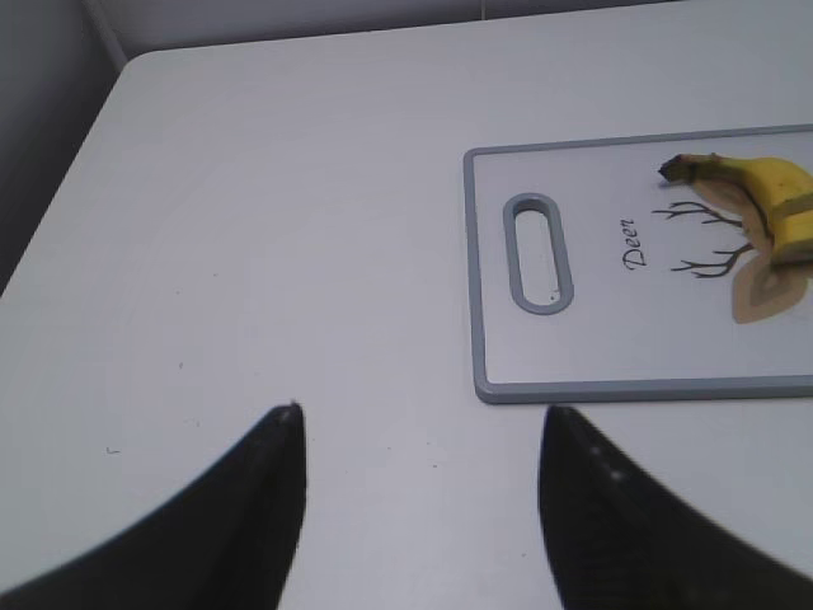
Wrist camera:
TCP to the board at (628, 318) along tool axis ... 258 mm
lateral move to align with the board ... right by 132 mm
the grey slot handle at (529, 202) lateral position vs fingertips ... right by 84 mm
remaining stroke from the fingertips to the grey slot handle ... 358 mm
